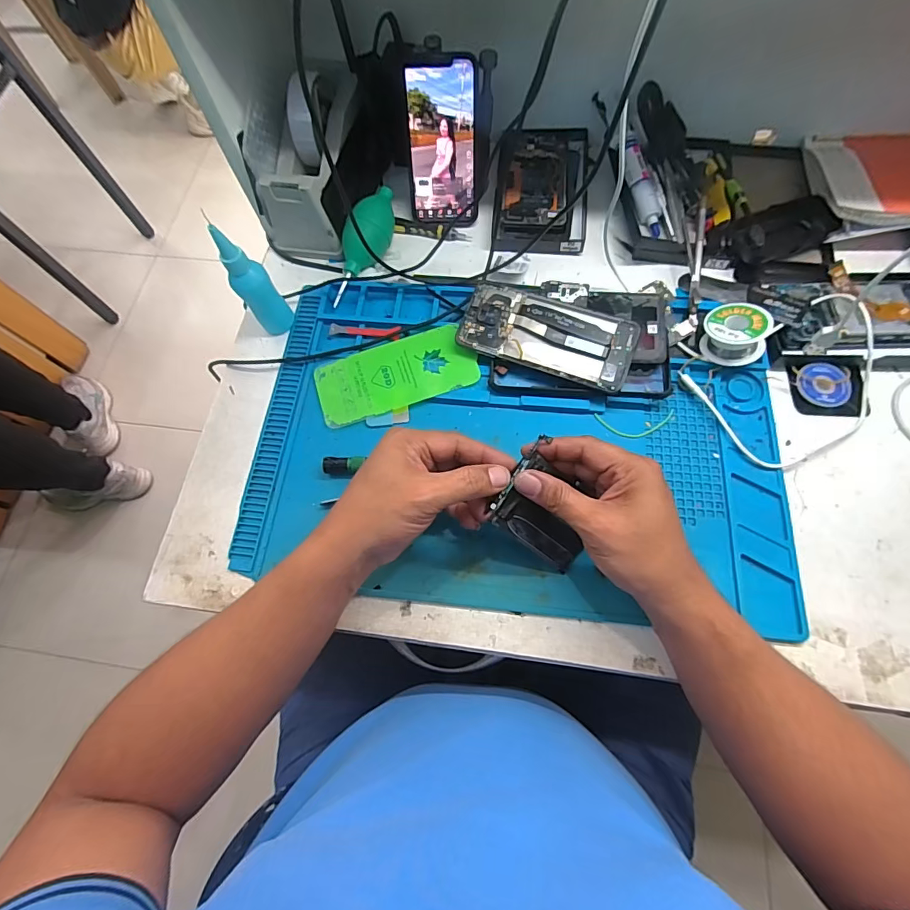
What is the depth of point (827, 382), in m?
0.421
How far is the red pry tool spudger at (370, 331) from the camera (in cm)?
47.4
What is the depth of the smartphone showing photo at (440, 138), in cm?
47.8
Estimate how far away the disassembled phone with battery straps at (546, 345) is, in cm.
43.3
